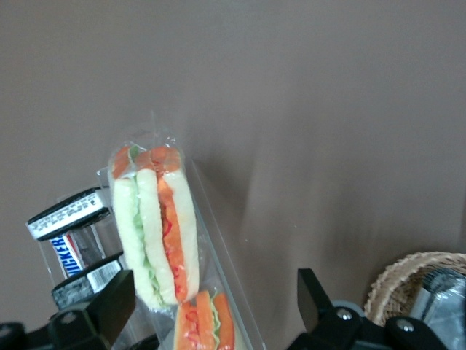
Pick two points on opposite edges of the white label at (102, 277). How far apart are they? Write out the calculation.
Physical span ≈ 3.3 cm
Opposite edges: (90, 283), (121, 268)
Span in pixels = √((121 − 90)² + (283 − 268)²) = 34 px
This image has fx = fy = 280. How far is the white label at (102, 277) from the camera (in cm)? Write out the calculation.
Depth = focal length × physical span ÷ span in pixels = 280 × 3.3 ÷ 34 = 27.2 cm
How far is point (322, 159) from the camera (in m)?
0.42
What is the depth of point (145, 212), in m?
0.18
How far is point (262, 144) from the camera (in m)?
0.42
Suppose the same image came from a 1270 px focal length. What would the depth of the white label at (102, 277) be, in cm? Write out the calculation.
Depth = focal length × physical span ÷ span in pixels = 1270 × 3.3 ÷ 34 = 123.3 cm
